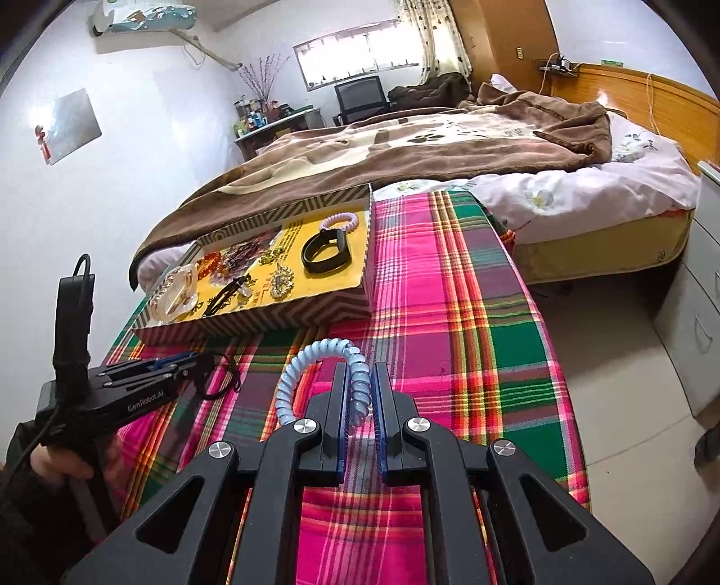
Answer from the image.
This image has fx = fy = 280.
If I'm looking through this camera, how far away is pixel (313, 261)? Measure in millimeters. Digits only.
284
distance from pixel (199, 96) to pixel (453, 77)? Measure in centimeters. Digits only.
214.3
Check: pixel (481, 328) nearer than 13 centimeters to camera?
no
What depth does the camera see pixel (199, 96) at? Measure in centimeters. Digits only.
154.4
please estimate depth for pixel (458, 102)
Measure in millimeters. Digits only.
1725
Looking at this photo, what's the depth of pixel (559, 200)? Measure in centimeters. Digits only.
42.3
